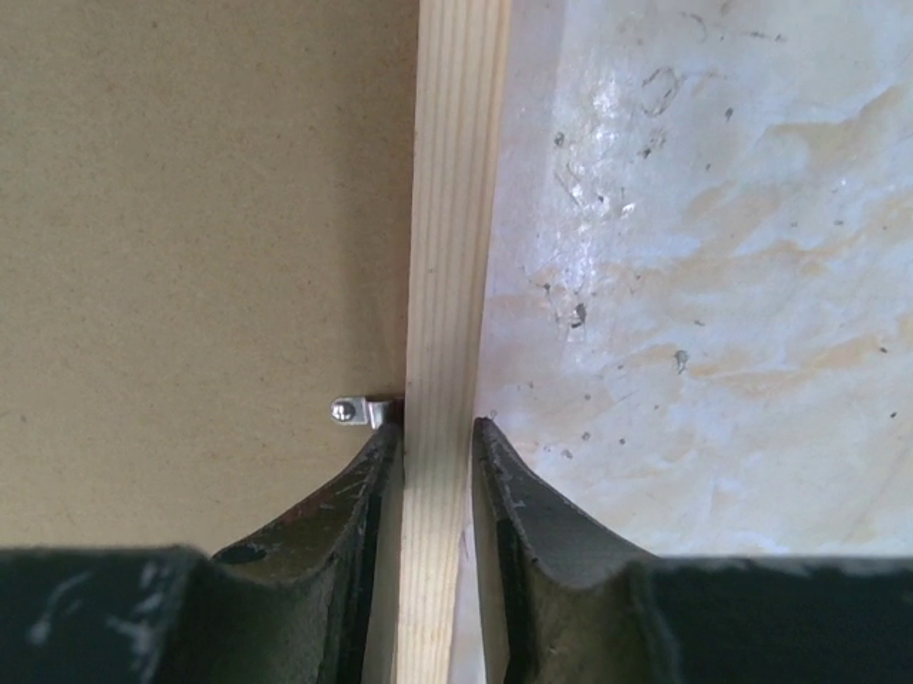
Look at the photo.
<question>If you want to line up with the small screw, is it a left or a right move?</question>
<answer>left</answer>
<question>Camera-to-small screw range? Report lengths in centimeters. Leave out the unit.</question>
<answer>15.8</answer>
